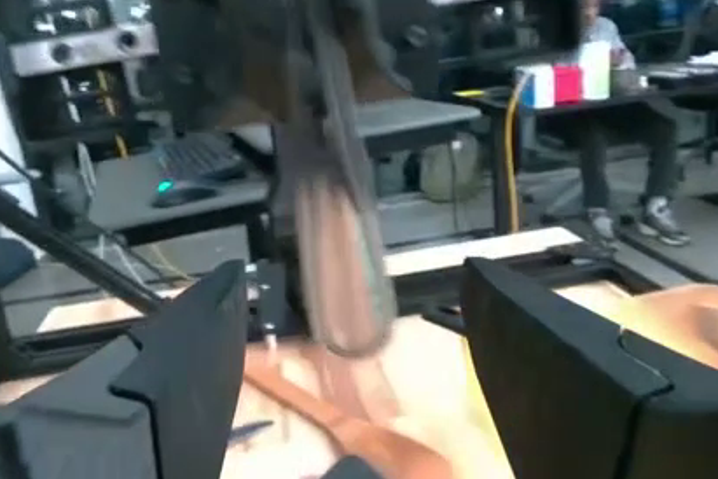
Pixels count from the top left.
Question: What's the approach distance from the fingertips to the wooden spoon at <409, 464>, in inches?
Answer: 9.7 inches

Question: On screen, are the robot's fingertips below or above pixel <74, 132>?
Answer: below

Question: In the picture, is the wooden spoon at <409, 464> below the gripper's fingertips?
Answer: yes

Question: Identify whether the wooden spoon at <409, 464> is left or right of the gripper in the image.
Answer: right

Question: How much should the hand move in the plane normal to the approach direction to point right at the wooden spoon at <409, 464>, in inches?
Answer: 2.6 inches right / 12.3 inches down

